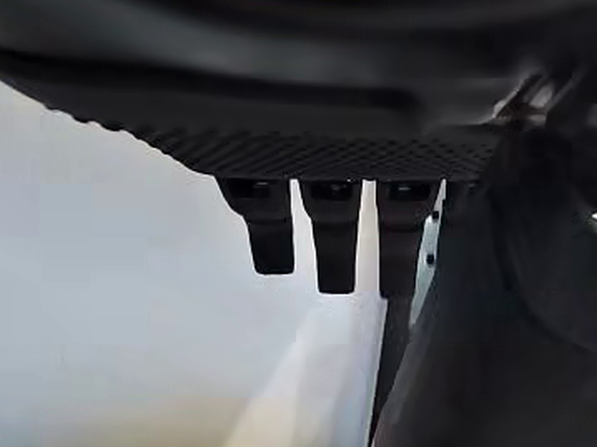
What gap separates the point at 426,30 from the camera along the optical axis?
5.1cm

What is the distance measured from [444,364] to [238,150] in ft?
0.15

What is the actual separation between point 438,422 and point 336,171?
0.155ft

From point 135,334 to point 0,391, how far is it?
4.7 cm

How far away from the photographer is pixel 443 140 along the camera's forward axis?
7.6 centimetres

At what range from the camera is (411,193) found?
0.12 meters

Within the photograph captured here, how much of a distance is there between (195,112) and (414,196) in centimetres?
6.6

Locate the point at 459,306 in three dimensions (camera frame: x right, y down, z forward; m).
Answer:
(0.020, 0.010, 0.060)

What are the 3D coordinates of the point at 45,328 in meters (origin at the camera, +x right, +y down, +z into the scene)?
(-0.092, 0.040, 0.203)

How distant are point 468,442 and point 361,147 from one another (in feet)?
0.15

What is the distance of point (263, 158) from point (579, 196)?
5.2cm

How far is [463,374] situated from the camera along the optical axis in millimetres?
60

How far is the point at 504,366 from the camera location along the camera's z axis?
5.6 cm

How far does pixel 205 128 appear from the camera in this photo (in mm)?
72

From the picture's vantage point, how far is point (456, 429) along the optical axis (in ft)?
0.20

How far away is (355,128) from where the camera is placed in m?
0.07

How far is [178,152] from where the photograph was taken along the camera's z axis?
84 mm

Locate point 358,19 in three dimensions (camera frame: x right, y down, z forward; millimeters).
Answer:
(6, -20, 52)
